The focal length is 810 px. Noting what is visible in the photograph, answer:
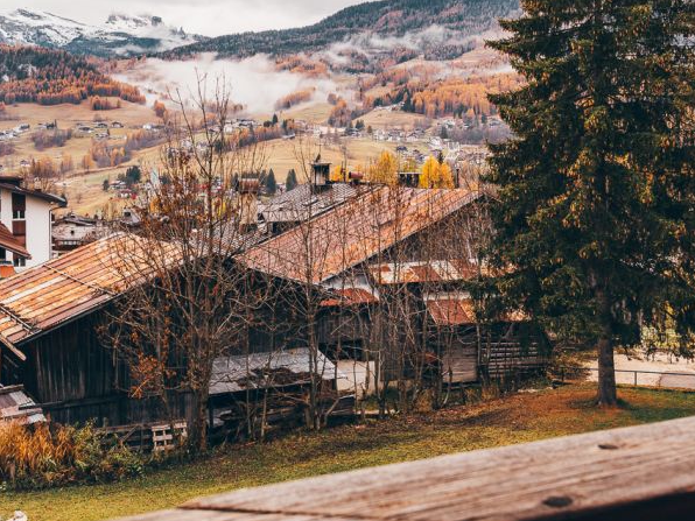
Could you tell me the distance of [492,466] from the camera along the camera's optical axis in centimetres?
115

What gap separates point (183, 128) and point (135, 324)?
5240 millimetres

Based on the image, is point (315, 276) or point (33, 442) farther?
point (315, 276)

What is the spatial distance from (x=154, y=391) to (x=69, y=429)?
8.78 feet

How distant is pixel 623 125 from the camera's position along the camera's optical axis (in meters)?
23.0

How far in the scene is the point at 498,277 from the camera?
25775mm

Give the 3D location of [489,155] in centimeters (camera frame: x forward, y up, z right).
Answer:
(2601, 338, 440)

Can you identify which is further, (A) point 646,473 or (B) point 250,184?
(B) point 250,184

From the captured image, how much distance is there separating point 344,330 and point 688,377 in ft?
46.3

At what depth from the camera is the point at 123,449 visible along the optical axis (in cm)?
2042

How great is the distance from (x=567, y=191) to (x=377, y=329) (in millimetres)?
7660

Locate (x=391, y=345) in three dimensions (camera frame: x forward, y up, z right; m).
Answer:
(28.76, -2.83, 1.41)

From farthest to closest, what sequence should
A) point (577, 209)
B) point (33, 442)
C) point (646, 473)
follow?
point (577, 209) > point (33, 442) > point (646, 473)

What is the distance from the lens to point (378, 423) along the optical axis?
25.2 m

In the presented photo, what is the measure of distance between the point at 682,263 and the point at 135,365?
51.7 ft

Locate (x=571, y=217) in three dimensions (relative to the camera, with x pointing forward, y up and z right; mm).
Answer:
(23072, 1268, 6090)

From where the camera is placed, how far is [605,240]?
78.5 ft

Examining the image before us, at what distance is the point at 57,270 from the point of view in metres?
24.7

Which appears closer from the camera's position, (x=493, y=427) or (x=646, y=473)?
(x=646, y=473)

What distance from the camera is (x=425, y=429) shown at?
24067 mm

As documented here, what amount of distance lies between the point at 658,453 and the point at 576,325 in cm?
2352

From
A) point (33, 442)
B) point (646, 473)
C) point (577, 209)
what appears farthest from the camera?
point (577, 209)

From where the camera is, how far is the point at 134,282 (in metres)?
20.5
